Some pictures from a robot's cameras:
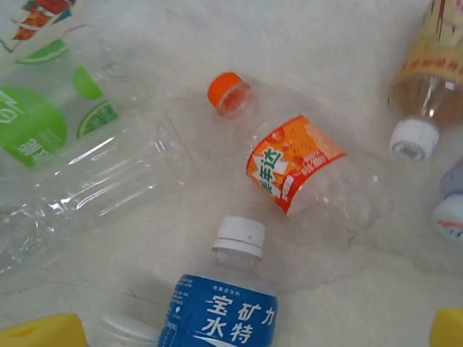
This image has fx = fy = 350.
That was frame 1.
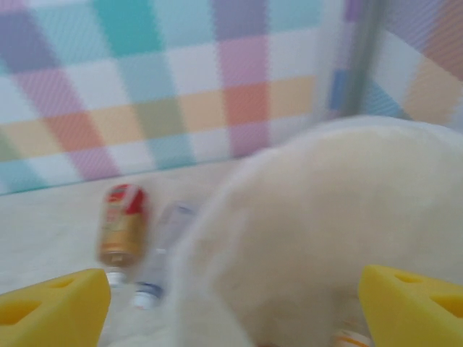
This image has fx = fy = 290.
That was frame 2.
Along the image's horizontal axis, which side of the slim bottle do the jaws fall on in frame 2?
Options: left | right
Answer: right
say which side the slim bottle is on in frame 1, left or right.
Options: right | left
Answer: right
